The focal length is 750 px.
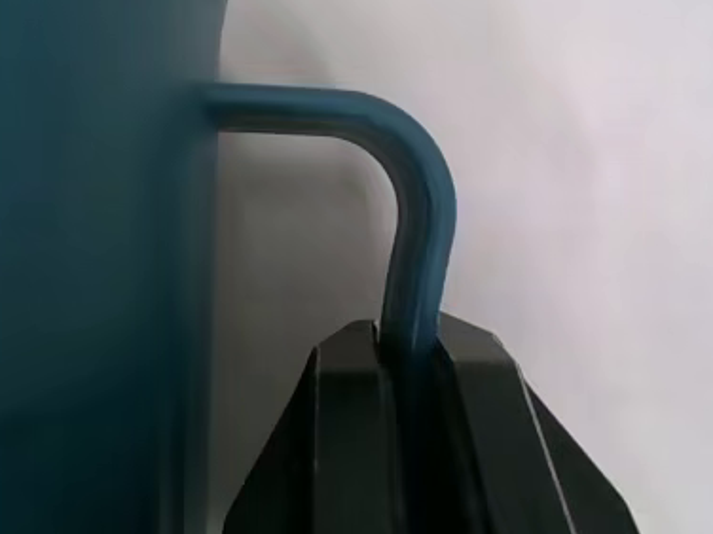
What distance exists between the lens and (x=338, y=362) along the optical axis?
0.075 m

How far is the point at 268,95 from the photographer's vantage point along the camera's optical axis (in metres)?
0.077

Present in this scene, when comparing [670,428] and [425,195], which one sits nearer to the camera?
[425,195]

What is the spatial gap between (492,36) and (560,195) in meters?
0.027

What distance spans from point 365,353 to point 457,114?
0.168 ft

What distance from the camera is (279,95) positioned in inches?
3.05

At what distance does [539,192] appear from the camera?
11.6cm

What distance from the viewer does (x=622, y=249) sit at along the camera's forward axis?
0.383 feet

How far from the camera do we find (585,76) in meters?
0.115

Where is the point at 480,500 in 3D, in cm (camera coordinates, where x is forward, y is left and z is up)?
(6.0, -1.0, -1.9)

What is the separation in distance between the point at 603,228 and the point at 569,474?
0.060 m

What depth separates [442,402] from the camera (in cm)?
7.1

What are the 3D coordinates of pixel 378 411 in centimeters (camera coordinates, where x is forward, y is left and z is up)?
(6.8, -0.2, -1.3)

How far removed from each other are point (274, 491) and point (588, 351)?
0.068 meters

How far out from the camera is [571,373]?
11.8 centimetres

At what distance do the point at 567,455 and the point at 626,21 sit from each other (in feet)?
0.248

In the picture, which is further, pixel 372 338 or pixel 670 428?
pixel 670 428

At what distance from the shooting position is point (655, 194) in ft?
0.381

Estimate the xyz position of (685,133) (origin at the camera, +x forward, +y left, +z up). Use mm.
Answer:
(116, -51, 21)
